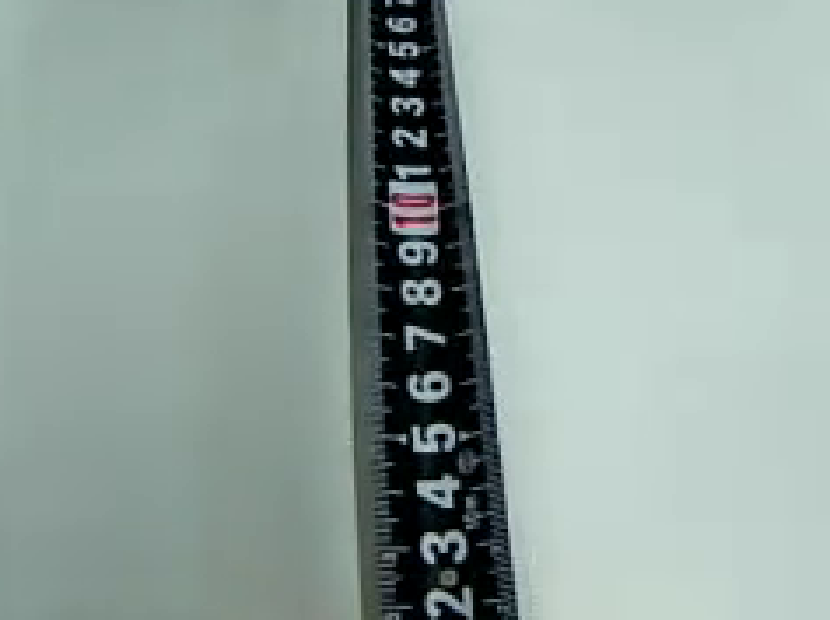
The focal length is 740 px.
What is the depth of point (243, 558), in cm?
13.5
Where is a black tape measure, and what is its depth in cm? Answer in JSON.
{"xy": [439, 551], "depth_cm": 12.2}
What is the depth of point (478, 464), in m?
0.131
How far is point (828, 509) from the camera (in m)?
0.141
